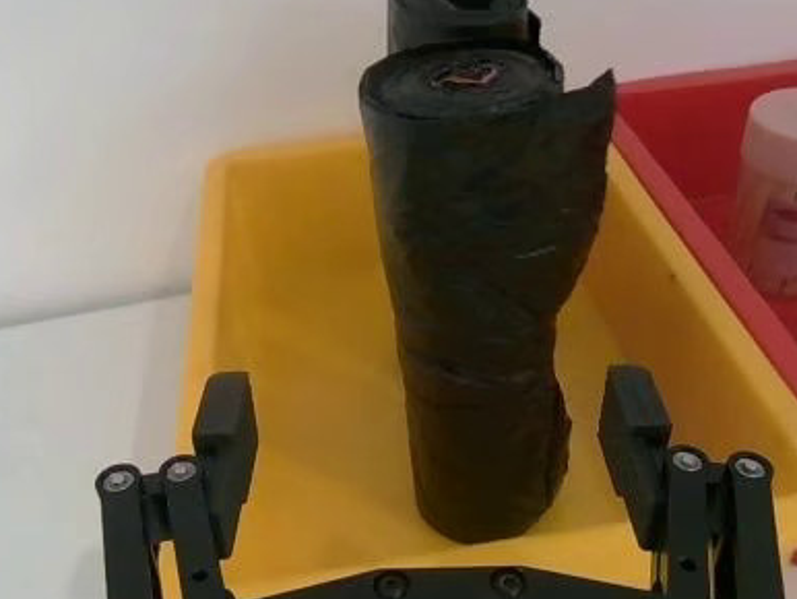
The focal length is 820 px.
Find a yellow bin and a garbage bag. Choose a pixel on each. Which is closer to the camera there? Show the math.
Yellow bin: pixel (290, 298), depth ≈ 38.9 cm
Garbage bag: pixel (440, 3), depth ≈ 24.1 cm
Comparison: 24.1 < 38.9
Answer: garbage bag
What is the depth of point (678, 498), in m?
0.145
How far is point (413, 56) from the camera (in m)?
0.208
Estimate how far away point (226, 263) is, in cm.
33.1
